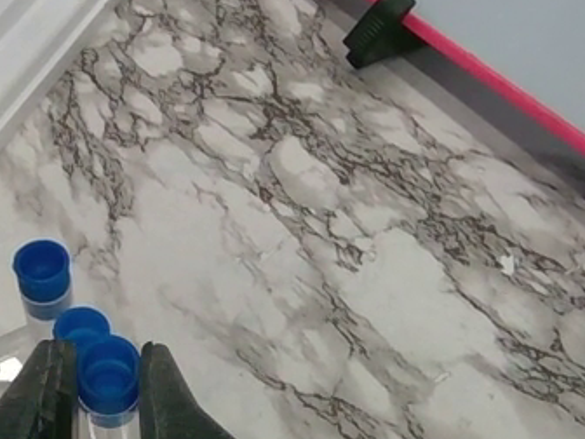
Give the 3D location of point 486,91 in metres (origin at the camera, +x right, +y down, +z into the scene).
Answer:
(0.082, -0.056, 0.359)

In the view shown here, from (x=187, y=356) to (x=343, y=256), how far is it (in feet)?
0.239

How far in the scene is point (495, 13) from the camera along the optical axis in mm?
326

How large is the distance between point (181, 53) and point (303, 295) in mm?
137

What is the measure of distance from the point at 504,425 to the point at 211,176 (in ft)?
0.458

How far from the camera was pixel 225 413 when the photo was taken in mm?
246

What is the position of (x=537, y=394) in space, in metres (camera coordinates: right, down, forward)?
(0.080, 0.059, 0.270)

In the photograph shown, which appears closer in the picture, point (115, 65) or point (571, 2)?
point (571, 2)

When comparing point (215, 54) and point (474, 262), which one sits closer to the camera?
point (474, 262)

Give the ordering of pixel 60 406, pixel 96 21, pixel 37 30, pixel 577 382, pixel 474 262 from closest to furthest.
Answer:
pixel 60 406
pixel 577 382
pixel 474 262
pixel 37 30
pixel 96 21

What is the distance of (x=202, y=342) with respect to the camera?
0.854 feet

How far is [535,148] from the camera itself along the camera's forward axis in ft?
1.121

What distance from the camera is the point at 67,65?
0.333 metres

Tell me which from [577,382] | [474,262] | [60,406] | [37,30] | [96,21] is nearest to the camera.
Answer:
[60,406]

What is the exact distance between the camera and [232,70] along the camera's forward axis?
0.347 metres

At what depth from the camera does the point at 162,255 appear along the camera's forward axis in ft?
0.919

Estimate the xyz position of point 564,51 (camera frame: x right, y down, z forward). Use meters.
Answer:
(0.099, -0.062, 0.312)

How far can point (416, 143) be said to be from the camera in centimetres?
33.4

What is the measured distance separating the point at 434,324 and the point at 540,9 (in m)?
0.131

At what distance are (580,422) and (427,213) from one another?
92mm

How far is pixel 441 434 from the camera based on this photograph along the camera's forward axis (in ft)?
0.836

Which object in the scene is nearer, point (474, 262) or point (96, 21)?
point (474, 262)
